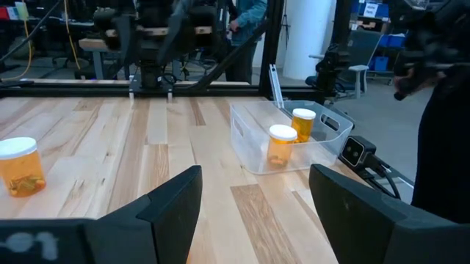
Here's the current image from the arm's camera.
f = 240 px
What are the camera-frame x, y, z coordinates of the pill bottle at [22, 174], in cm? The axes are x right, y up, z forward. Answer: (-26.9, -5.1, 29.5)
